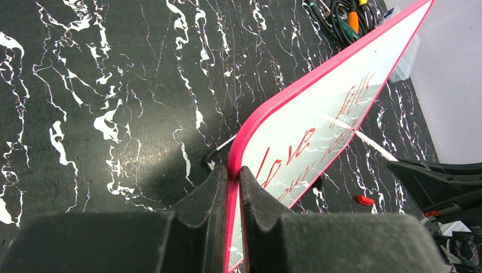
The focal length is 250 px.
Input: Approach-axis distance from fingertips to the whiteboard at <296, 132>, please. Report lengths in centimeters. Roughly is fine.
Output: 4 centimeters
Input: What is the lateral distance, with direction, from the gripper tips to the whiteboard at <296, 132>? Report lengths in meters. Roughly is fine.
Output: 0.05 meters right
